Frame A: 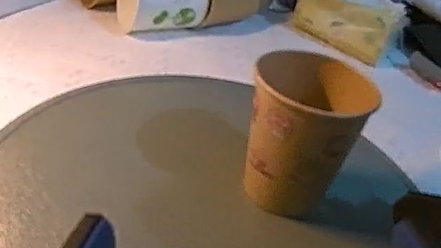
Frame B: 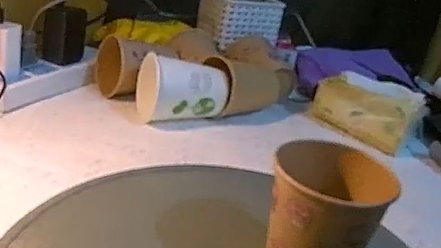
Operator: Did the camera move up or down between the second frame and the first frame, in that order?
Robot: Down
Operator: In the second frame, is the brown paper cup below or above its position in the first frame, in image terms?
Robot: Below
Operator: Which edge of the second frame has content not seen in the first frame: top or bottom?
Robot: Top
